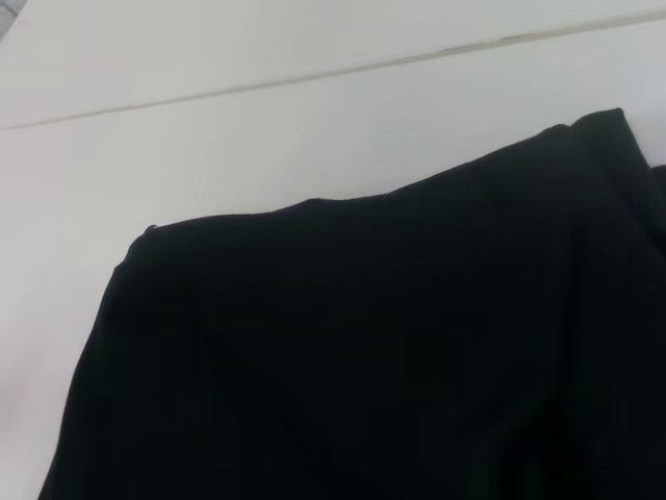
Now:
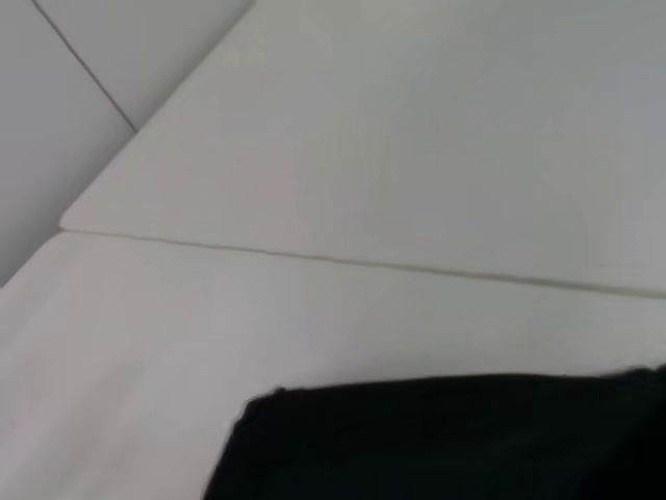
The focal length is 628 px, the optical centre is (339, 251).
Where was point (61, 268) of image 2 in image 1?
out of view
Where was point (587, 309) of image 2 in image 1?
[571, 56]
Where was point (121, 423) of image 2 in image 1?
[51, 318]
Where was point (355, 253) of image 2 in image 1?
[285, 72]
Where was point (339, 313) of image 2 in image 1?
[278, 140]
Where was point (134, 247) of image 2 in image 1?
[33, 133]
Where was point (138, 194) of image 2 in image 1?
[28, 77]
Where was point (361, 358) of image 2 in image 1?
[312, 182]
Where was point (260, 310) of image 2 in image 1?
[187, 162]
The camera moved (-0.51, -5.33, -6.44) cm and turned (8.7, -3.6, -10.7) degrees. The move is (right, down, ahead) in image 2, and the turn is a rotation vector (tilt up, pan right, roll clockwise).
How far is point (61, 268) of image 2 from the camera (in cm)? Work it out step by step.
Match in image 1: out of view, so can't triangulate
Depth by eye: about 65.4 cm
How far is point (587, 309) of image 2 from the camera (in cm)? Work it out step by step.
Match in image 1: (571, 56)
Lens distortion: small
With the camera's turn undone = (571, 56) rotated by (-8.7, 3.6, 10.7) degrees = (633, 202)
Disparity in y = 202 - 309 = -107 px
Pixels from centre = 202 - 251 = -49 px
Depth = (focal length * move down - pixels from centre * move ahead) / disparity = (628 * (-5.33) - (-49) * (-6.44)) / (-107) = (-3347.24 - 315.56) / (-107) = -3662.8 / (-107) = 34.2 cm
